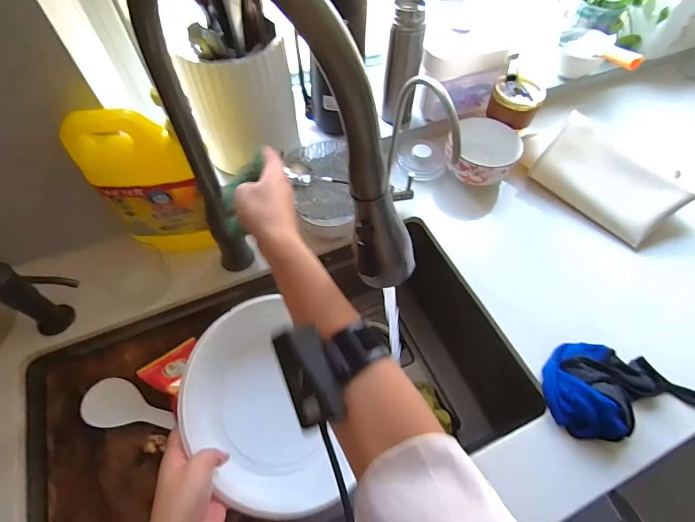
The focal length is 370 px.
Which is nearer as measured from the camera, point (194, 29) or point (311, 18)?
point (311, 18)

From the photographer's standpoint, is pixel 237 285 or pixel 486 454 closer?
pixel 486 454

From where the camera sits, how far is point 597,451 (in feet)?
1.43

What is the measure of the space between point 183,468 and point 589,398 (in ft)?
1.46

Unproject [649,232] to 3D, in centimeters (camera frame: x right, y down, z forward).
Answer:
(50.9, -4.8, 62.2)

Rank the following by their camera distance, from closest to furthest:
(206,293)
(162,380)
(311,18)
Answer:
(311,18) < (162,380) < (206,293)

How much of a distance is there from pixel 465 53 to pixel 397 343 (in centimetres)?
50.7

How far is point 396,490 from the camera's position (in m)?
0.23

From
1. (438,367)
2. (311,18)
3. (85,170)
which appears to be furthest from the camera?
(438,367)

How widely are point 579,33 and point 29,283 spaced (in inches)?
42.41

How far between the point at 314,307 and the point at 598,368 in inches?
14.76

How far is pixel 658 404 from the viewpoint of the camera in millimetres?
463

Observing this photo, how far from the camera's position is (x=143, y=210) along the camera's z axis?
496 mm

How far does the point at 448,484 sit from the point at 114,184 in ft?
1.57

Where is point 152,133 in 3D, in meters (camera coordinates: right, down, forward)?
(-0.229, -0.149, 0.433)

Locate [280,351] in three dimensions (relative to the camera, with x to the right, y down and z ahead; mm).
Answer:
(-46, 63, 255)

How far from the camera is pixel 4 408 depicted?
45.6 cm

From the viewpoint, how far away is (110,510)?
43.4cm

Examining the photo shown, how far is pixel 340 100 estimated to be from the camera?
0.718 ft

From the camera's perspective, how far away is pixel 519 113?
0.64 meters

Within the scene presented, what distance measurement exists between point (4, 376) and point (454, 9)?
0.92m

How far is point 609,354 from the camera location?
491 mm

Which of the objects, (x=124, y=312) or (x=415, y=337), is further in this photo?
(x=415, y=337)
